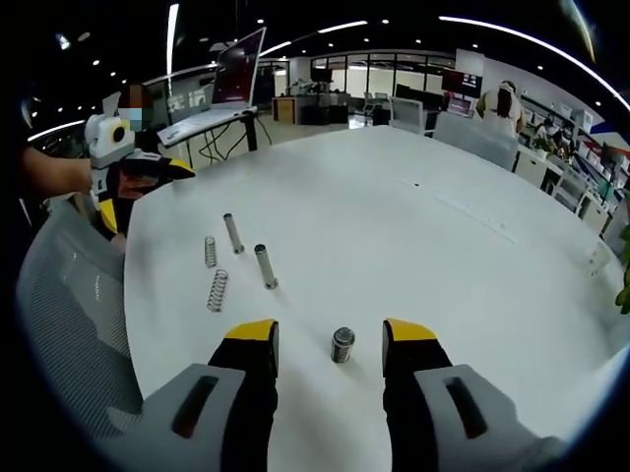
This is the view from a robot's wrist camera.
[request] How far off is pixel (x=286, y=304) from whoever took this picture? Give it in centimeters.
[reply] ~21.0 centimeters
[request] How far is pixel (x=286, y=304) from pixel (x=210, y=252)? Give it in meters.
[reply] ~0.138 meters
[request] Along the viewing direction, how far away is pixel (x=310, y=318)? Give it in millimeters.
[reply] ~197 millimeters
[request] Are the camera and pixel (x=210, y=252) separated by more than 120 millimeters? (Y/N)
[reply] Y
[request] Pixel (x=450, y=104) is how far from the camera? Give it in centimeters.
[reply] ~233.1 centimeters
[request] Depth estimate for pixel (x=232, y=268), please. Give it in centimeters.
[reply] ~24.7 centimeters
